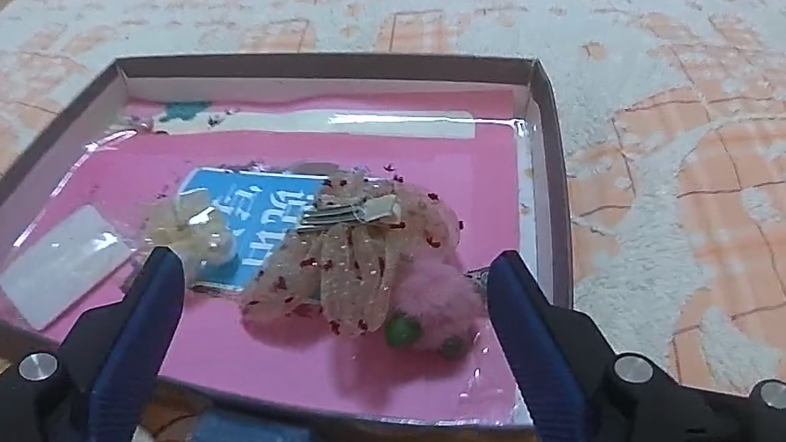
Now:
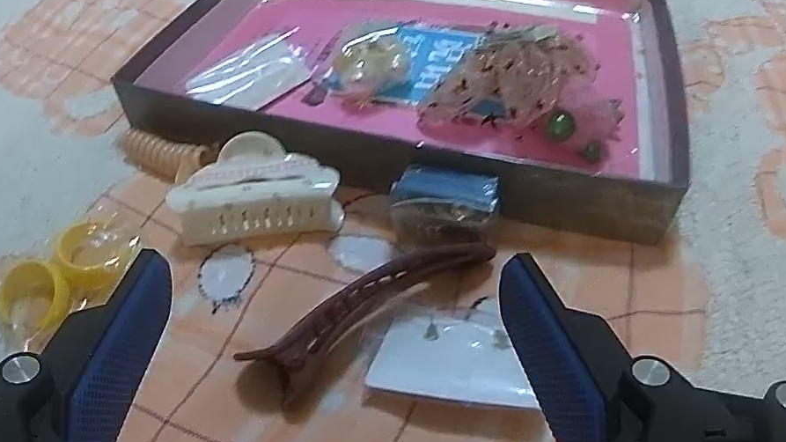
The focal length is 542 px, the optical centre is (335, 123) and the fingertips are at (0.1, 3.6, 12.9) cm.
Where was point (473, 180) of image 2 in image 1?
[280, 431]
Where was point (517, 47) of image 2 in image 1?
[344, 231]
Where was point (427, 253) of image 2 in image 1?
out of view
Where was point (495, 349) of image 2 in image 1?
out of view
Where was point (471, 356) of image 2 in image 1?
out of view
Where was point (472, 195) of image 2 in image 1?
out of view
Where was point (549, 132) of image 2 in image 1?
[391, 339]
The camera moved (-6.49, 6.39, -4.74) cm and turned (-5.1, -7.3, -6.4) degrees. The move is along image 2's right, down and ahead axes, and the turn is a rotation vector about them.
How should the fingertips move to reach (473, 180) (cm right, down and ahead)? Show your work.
Match in image 1: (280, 431)
Lens distortion: too large to triangulate
Depth ~ 21.6 cm
Right of the camera = (x - centre x) * depth / focal length = (473 - 335) * 21.6 / 542 = 5.5 cm
Down from the camera = (y - centre y) * depth / focal length = (180 - 123) * 21.6 / 542 = 2.3 cm
Offset = (right, down, depth) - fingertips = (5.5, 2.3, 21.6) - (0.1, 3.6, 12.9) = (5.4, -1.3, 8.7) cm
If I closed now, would that point be between the fingertips? no
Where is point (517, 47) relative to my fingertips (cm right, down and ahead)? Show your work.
Match in image 1: (344, 231)
Lens distortion: small
Corrected for the turn = (344, 231) rotated by (5.1, 7.3, 6.4) degrees = (403, 187)
Parallax in y = 187 - 47 = 140 px
Pixels from centre = 187 - 123 = 64 px
Depth = (focal length * move down - pixels from centre * move ahead) / parallax = (542 * 6.39 - 64 * (-4.74)) / 140 = (3463.38 - (-303.36)) / 140 = 3766.74 / 140 = 26.9 cm
Right of the camera ~ 9.5 cm
Down from the camera ~ -3.9 cm
Offset = (right, down, depth) - fingertips = (9.5, -3.9, 26.9) - (0.1, 3.6, 12.9) = (9.4, -7.5, 14.0) cm
If I closed now, would that point be between the fingertips? no
